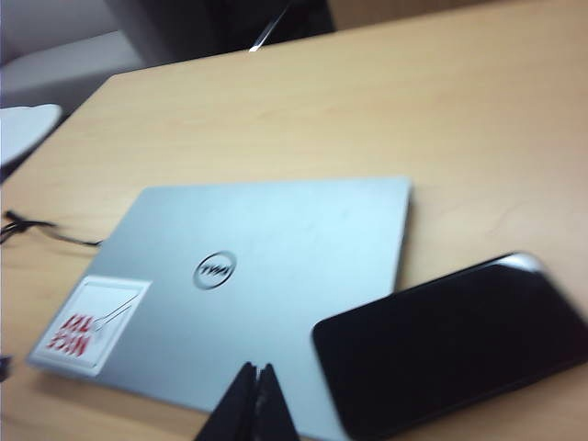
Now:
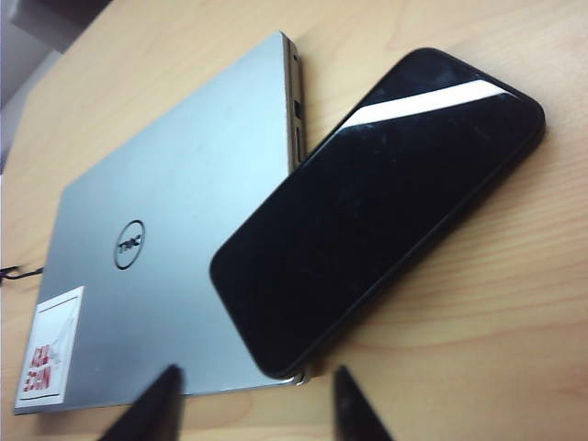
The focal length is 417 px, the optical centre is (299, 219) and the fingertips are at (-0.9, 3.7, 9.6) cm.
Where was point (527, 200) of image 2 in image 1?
[565, 394]
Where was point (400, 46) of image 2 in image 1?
[497, 238]
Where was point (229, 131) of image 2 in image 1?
[341, 229]
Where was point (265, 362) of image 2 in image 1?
[351, 428]
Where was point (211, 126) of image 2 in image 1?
[324, 216]
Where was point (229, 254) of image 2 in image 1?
[335, 326]
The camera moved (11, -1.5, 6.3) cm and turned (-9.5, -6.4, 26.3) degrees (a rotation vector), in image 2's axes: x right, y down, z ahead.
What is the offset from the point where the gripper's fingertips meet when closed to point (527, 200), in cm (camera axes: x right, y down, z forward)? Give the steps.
Same point in image 1: (565, 394)
Lens distortion: small
Without the rotation = (565, 394) rotated by (9.5, 6.4, -26.3) degrees = (664, 180)
Parallax in x = 664 - 527 = 137 px
Pixels from centre = 664 - 299 = 365 px
Depth = (focal length * move right - pixels from centre * move ahead) / parallax = (417 * 11 - 365 * 6.3) / 137 = (4587 - 2299.5) / 137 = 2287.5 / 137 = 16.7 cm
Right of the camera = (x - centre x) * depth / focal length = (527 - 299) * 16.7 / 417 = 9.1 cm
Down from the camera = (y - centre y) * depth / focal length = (200 - 219) * 16.7 / 417 = -0.8 cm
From the fingertips = (right, down, depth) - fingertips = (9.1, -0.8, 16.7) - (-0.9, 3.7, 9.6) = (10.0, -4.5, 7.1) cm
Would the fingertips close on that exact spot? no
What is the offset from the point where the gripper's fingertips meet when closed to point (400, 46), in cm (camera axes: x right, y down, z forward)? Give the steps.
Same point in image 1: (497, 238)
Lens distortion: small
Without the rotation = (497, 238) rotated by (9.5, 6.4, -26.3) degrees = (532, 61)
Parallax in x = 532 - 400 = 132 px
Pixels from centre = 532 - 299 = 233 px
Depth = (focal length * move right - pixels from centre * move ahead) / parallax = (417 * 11 - 233 * 6.3) / 132 = (4587 - 1467.9) / 132 = 3119.1 / 132 = 23.6 cm
Right of the camera = (x - centre x) * depth / focal length = (400 - 299) * 23.6 / 417 = 5.7 cm
Down from the camera = (y - centre y) * depth / focal length = (46 - 219) * 23.6 / 417 = -9.8 cm
From the fingertips = (right, down, depth) - fingertips = (5.7, -9.8, 23.6) - (-0.9, 3.7, 9.6) = (6.6, -13.5, 14.0) cm
Would the fingertips close on that exact spot? no
